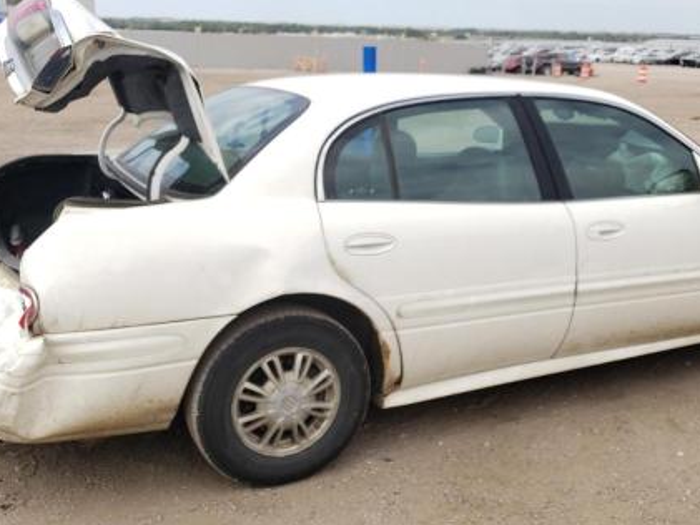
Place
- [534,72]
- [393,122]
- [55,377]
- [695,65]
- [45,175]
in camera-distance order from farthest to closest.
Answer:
[695,65], [534,72], [45,175], [393,122], [55,377]

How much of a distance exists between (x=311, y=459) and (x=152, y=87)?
5.18 ft

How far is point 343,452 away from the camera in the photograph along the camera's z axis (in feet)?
12.6

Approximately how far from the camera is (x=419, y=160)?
12.2 feet

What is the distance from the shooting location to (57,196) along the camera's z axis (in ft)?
14.6

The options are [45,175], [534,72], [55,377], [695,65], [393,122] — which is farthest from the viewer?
[695,65]

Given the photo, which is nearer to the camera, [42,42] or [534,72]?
[42,42]

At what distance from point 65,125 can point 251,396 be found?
14.6 metres

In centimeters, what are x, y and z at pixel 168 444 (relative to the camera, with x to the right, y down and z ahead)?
(-77, 78, 395)

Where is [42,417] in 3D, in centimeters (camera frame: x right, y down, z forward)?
(-104, 53, 316)

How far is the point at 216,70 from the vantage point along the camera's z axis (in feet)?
138

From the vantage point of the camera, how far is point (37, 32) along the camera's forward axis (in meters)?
3.52

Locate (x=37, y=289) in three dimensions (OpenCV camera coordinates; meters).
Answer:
(-1.02, 0.09, 3.06)

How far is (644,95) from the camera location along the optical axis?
3068 cm

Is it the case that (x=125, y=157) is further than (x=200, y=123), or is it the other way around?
(x=125, y=157)

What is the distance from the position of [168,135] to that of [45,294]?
112 cm

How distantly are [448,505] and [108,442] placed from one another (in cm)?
150

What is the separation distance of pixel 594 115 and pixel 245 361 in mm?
1988

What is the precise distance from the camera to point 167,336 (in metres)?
3.21

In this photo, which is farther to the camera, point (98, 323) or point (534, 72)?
point (534, 72)

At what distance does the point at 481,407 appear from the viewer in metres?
4.29

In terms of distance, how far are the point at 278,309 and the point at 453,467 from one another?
102cm

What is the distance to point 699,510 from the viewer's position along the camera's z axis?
3377 millimetres
